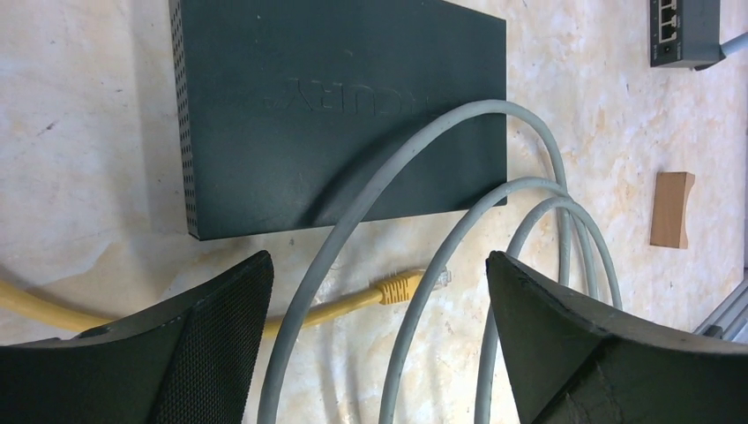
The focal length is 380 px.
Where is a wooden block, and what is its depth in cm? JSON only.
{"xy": [674, 185], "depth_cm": 37.3}
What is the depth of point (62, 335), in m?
0.125
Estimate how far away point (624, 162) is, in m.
0.344
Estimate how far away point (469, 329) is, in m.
0.238
